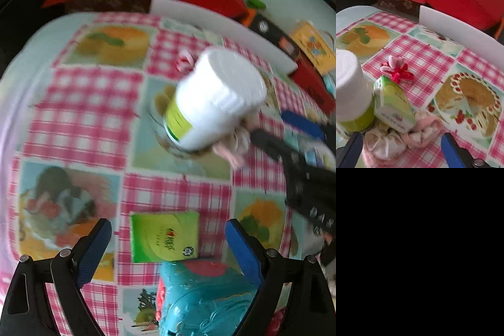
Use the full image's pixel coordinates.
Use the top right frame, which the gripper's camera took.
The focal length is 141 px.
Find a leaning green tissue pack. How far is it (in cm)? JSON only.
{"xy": [393, 105], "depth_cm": 13.8}
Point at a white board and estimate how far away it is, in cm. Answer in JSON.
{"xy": [478, 46], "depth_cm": 28.7}
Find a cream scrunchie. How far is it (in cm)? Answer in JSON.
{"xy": [384, 147], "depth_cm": 15.3}
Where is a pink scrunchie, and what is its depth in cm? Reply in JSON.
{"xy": [424, 132], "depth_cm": 16.3}
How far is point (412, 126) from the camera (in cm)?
15.4
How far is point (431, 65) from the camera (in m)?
0.241
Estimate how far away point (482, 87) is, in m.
0.218
